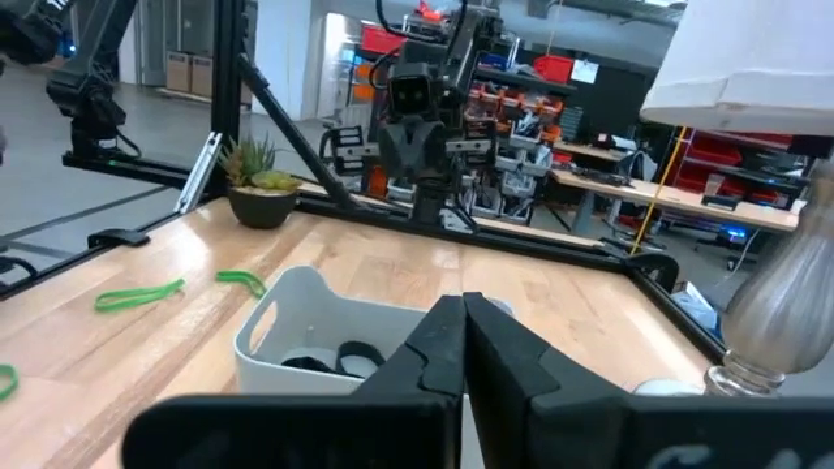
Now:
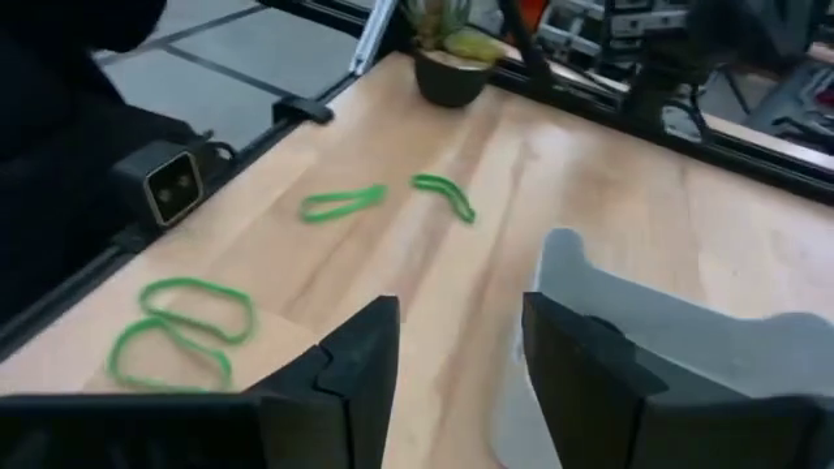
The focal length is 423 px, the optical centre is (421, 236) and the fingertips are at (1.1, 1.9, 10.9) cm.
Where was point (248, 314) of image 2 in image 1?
[10, 382]
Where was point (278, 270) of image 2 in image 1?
[57, 347]
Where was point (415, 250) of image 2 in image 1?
[205, 322]
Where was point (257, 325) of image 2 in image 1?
[18, 389]
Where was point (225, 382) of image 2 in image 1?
out of view
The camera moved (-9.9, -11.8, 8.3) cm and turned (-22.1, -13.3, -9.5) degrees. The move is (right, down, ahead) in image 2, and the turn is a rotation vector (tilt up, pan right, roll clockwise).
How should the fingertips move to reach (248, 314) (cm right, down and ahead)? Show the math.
Same point in image 1: (10, 382)
Lens distortion: small
Corrected for the turn = (10, 382) rotated by (22.1, 13.3, 9.5) degrees = (172, 155)
Disparity in y = 155 - 314 = -159 px
Pixels from centre = 155 - 236 = -81 px
Depth = (focal length * move down - pixels from centre * move ahead) / disparity = (423 * (-11.8) - (-81) * 8.3) / (-159) = (-4991.4 - (-672.3)) / (-159) = -4319.1 / (-159) = 27.2 cm
Right of the camera = (x - centre x) * depth / focal length = (248 - 421) * 27.2 / 423 = -11.1 cm
Down from the camera = (y - centre y) * depth / focal length = (314 - 236) * 27.2 / 423 = 5.0 cm
Offset = (right, down, depth) - fingertips = (-11.1, 5.0, 27.2) - (1.1, 1.9, 10.9) = (-12.2, 3.1, 16.3) cm
Would closing now pinch that exact spot? no
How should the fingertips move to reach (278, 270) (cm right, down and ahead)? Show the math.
Same point in image 1: (57, 347)
Lens distortion: small
Corrected for the turn = (57, 347) rotated by (22.1, 13.3, 9.5) degrees = (203, 132)
Disparity in y = 132 - 270 = -138 px
Pixels from centre = 132 - 236 = -104 px
Depth = (focal length * move down - pixels from centre * move ahead) / disparity = (423 * (-11.8) - (-104) * 8.3) / (-138) = (-4991.4 - (-863.2)) / (-138) = -4128.2 / (-138) = 29.9 cm
Right of the camera = (x - centre x) * depth / focal length = (278 - 421) * 29.9 / 423 = -10.1 cm
Down from the camera = (y - centre y) * depth / focal length = (270 - 236) * 29.9 / 423 = 2.4 cm
Offset = (right, down, depth) - fingertips = (-10.1, 2.4, 29.9) - (1.1, 1.9, 10.9) = (-11.2, 0.5, 19.0) cm
Would closing now pinch that exact spot? no
